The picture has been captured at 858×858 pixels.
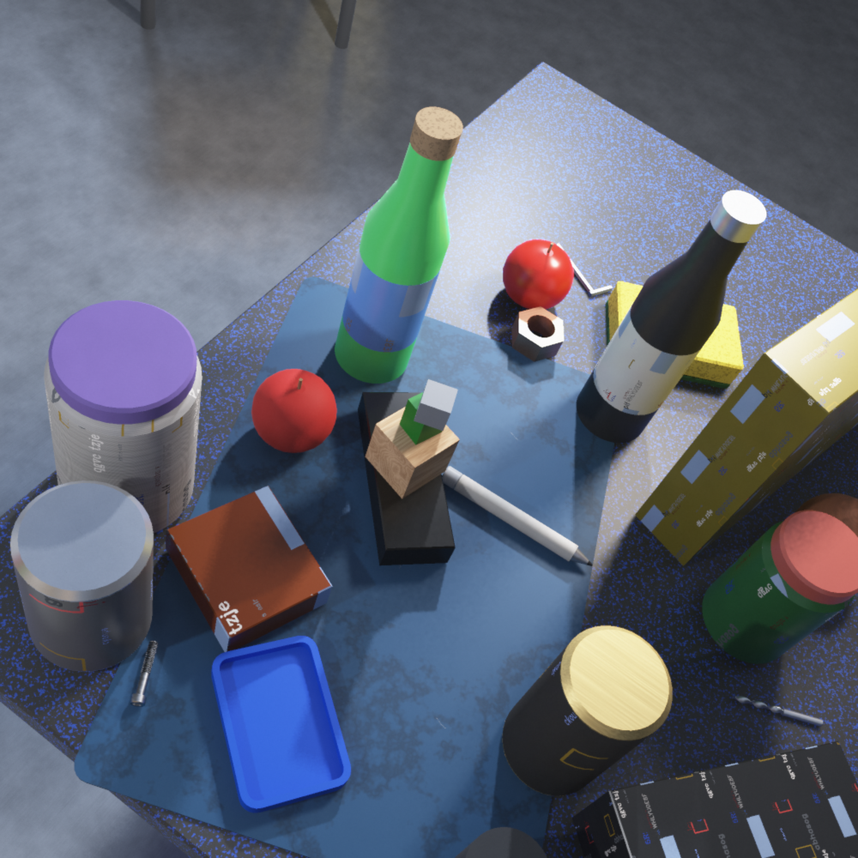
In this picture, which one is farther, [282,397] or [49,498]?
[282,397]

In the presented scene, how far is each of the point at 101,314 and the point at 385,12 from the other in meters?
1.78

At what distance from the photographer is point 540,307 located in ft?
2.79

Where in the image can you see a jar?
(783, 587)

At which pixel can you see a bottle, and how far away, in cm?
(667, 325), 70.2 cm

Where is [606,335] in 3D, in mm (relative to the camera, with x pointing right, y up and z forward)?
(155, 82, 882)

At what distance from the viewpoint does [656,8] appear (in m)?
2.42

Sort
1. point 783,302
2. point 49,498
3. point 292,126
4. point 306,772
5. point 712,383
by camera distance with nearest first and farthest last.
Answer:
1. point 49,498
2. point 306,772
3. point 712,383
4. point 783,302
5. point 292,126

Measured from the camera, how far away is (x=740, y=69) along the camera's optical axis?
2.35m

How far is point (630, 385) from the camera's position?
0.76 metres

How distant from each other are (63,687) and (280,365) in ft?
0.94

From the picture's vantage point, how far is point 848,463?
2.826ft

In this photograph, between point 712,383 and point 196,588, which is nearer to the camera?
point 196,588

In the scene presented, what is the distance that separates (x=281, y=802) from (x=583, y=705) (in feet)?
0.62

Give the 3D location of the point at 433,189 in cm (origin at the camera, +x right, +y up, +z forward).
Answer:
(0.3, 15.4, 64.9)

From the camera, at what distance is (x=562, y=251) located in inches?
33.49

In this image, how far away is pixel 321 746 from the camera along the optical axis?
24.46 inches

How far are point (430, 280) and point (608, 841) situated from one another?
0.38 metres

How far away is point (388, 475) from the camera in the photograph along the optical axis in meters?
0.71
